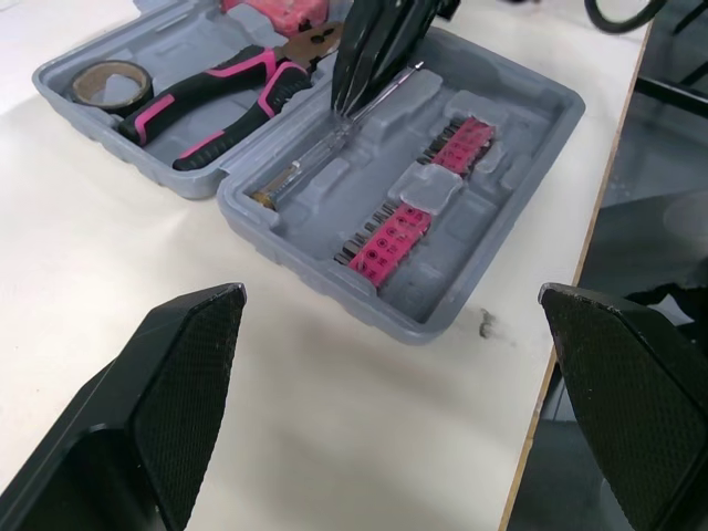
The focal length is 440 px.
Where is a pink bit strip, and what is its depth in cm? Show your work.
Location: (387, 248)
Edge pixels: (377, 230), (406, 255)
Size in the image = √((406 - 377)² + (255 - 230)²) = 38 px
Actual size ≈ 1.7 cm
Depth = focal length · actual size / size in the image = 440 · 1.7 / 38 = 19.7 cm
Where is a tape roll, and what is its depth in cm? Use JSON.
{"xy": [90, 82], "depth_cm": 23.8}
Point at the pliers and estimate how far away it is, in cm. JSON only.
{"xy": [283, 66], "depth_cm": 25.0}
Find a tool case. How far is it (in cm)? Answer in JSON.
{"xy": [178, 39], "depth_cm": 26.8}
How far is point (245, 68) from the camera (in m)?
0.249
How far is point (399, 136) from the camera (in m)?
0.241
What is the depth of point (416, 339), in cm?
17.1
